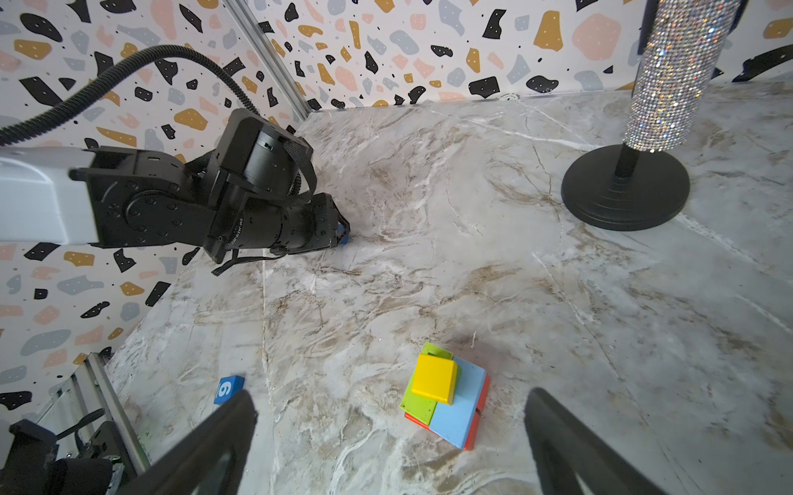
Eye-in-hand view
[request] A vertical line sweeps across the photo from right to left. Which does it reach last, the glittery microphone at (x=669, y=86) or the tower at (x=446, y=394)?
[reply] The tower.
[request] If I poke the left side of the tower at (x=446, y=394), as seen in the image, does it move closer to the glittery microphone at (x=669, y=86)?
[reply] Yes.
